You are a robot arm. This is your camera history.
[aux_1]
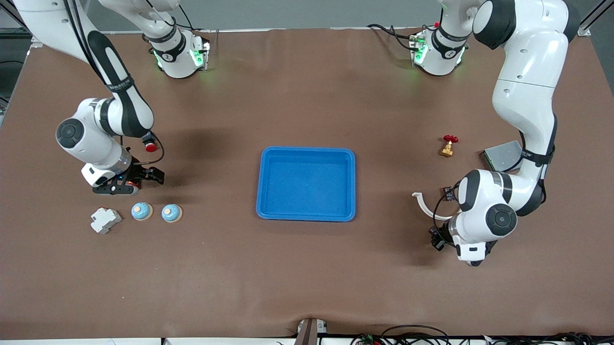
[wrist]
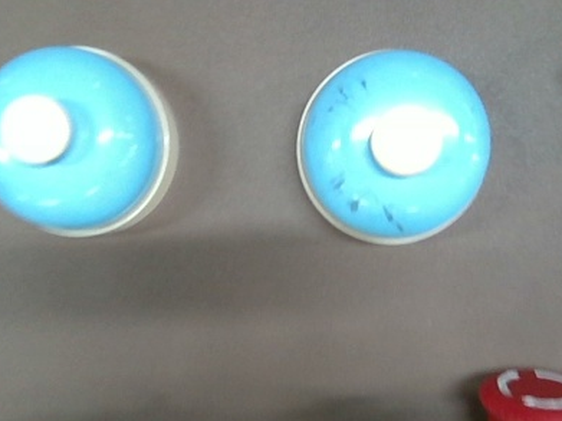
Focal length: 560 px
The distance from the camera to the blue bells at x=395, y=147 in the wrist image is 15.8 centimetres.
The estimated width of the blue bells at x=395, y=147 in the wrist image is 5.8 centimetres.
